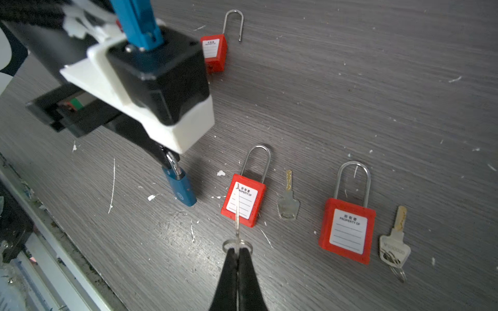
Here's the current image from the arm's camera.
### To put a marker next to the blue padlock at x=179, y=180 on the side nearest the shackle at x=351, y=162, should it go on the right or left of the blue padlock at x=179, y=180 in the photo?
right

### With only leftward moves allowed in the camera's view, which of the red lock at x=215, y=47 or the shackle should be moved to close the gap between them?
the shackle

### Which side of the red padlock at x=346, y=234, right or left from the camera's view, can a gripper come in from sideways with no risk of bumping the blue padlock at x=179, y=180?
right

### Would shifting the red padlock at x=346, y=234 a little to the left in the picture bring it closer to the red lock there?
yes

